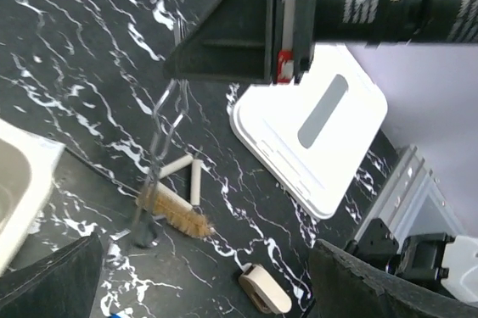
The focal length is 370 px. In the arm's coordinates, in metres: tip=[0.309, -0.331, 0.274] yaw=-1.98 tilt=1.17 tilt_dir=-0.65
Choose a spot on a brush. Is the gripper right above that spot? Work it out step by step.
Brush: at (191, 222)
Spot straight below the gripper: (77, 269)
Error right in the picture ≈ 0.116 m
Error up in the picture ≈ 0.056 m
Picture right, in the arm's axes = (cos(yaw), sin(yaw)) = (cos(-1.98), sin(-1.98)) = (-0.398, -0.917)
Picture up, in the arm's axes = (-sin(yaw), cos(yaw)) = (0.917, -0.398)
Move = error right × picture right + error up × picture up = 0.116 × (-0.398, -0.917) + 0.056 × (0.917, -0.398) = (0.005, -0.129) m
Goal = tip + move = (0.309, -0.331) + (0.005, -0.129) = (0.314, -0.460) m
Length of the move = √(0.005² + (-0.129)²) = 0.129 m
Lined up (within 0.02 m)? 0.129 ≥ 0.02, so no
